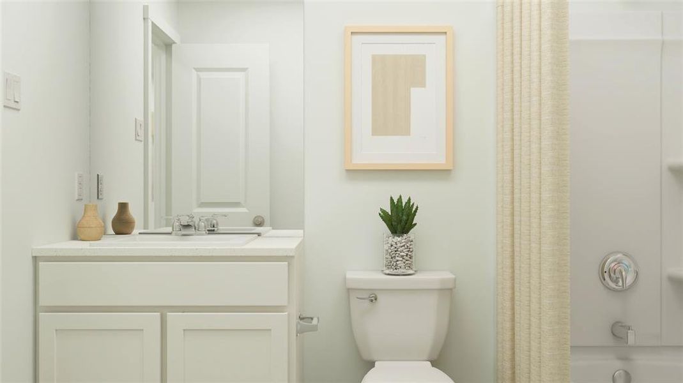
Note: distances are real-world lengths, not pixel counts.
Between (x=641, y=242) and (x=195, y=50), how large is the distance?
1.97m

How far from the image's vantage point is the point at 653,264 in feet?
6.91

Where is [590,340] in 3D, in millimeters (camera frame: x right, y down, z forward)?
(1006, 604, 2102)

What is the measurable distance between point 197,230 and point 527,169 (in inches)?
50.0

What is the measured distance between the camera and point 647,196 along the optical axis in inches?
83.0

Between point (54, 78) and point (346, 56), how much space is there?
3.48 feet

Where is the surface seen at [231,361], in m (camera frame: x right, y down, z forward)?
(-0.35, 0.54, 1.66)

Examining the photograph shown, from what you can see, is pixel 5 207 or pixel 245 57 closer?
pixel 5 207

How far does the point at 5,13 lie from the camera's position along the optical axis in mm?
1526

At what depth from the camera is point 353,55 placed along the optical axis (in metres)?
2.08

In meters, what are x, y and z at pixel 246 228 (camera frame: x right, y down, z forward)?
(-0.39, 0.15, 2.13)

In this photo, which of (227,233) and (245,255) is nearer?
(245,255)

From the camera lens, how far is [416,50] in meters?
2.08

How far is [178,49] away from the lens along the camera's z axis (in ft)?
6.96

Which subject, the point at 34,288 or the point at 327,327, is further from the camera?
the point at 327,327

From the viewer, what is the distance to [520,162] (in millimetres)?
1742

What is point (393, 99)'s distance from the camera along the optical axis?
2078 mm

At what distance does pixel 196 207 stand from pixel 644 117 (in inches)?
73.3

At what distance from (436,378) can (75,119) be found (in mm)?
1604

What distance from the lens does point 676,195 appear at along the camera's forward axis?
209cm

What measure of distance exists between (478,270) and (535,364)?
0.59m
